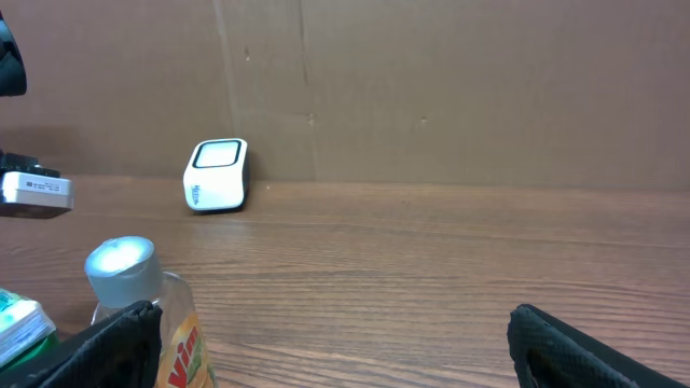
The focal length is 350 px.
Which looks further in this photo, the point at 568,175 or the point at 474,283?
the point at 568,175

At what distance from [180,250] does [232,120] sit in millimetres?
274

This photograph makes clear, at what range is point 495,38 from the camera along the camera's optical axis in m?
0.511

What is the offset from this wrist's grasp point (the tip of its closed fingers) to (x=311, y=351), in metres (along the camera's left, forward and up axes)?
(0.027, 0.215, -0.107)

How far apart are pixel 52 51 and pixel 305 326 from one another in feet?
2.335

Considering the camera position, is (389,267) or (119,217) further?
(119,217)

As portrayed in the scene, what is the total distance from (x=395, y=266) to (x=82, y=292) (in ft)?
1.184

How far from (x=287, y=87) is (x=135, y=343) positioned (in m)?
0.562

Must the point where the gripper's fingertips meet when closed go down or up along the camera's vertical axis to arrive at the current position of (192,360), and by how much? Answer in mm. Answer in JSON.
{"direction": "down", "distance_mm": 63}

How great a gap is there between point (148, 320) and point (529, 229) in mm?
495

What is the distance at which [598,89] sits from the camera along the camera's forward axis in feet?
1.694

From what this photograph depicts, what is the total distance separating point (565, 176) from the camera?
0.577 metres

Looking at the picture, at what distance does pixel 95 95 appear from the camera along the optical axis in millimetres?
671

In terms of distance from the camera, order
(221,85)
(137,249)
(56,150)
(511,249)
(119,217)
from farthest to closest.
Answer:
1. (56,150)
2. (221,85)
3. (119,217)
4. (511,249)
5. (137,249)

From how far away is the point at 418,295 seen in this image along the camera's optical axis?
1.208ft

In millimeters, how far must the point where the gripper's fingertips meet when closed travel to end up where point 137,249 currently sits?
132

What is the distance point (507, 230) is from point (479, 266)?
0.329 ft

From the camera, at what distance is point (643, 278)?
14.80 inches

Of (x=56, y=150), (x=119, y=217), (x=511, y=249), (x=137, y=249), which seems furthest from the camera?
(x=56, y=150)

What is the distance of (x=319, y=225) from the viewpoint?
0.509m

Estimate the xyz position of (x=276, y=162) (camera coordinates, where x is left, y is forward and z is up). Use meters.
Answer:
(0.123, 0.660, 0.057)

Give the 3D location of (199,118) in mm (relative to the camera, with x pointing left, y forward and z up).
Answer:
(265, 650, 139)

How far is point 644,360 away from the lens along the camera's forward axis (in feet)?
0.941

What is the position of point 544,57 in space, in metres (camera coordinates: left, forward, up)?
(-0.299, 0.511, 0.199)

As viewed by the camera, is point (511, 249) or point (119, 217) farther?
point (119, 217)

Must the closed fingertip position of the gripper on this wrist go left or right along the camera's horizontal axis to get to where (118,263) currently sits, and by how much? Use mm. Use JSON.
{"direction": "left", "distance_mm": 109}

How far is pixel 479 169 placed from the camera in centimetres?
59.9
